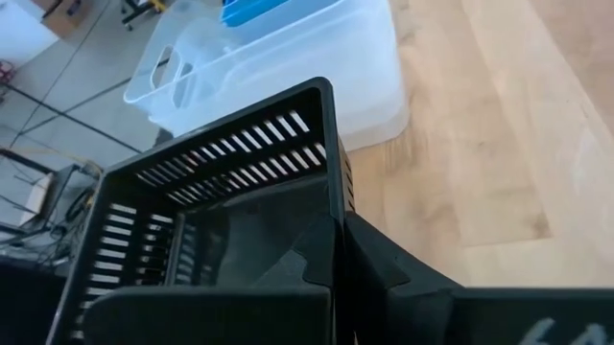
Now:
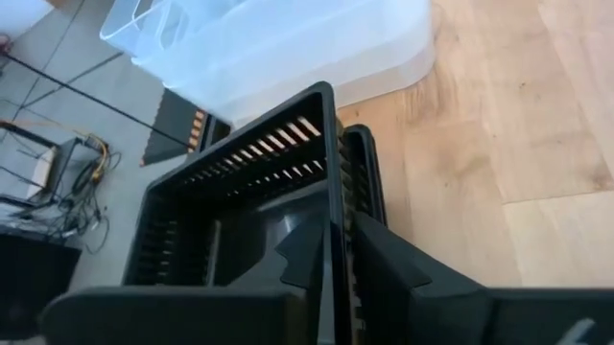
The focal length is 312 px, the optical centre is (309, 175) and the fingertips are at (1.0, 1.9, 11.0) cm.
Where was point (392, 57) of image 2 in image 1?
[376, 117]
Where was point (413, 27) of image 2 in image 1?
[393, 90]
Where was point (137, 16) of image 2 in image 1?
[158, 87]
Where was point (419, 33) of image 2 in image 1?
[398, 94]
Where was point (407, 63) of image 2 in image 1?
[385, 122]
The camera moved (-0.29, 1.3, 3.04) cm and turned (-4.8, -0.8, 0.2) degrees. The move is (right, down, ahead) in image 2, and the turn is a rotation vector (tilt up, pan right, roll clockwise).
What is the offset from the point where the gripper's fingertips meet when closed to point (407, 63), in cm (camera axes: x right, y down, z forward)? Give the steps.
Same point in image 1: (385, 122)
Lens distortion: small
Corrected for the turn = (385, 122) rotated by (4.8, 0.8, -0.2) degrees = (391, 94)
Shift in y = 94 - 63 = 31 px
Pixels from centre = 94 - 175 = -81 px
Depth = (focal length * move down - pixels from centre * move ahead) / shift = (312 * 1.3 - (-81) * 3.04) / 31 = (405.6 - (-246.24)) / 31 = 651.84 / 31 = 21.0 cm
Right of the camera = (x - centre x) * depth / focal length = (407 - 309) * 21.0 / 312 = 6.6 cm
Down from the camera = (y - centre y) * depth / focal length = (63 - 175) * 21.0 / 312 = -7.5 cm
From the fingertips = (right, down, depth) - fingertips = (6.6, -7.5, 21.0) - (1.0, 1.9, 11.0) = (5.6, -9.4, 10.0) cm
Would closing now pinch that exact spot? no
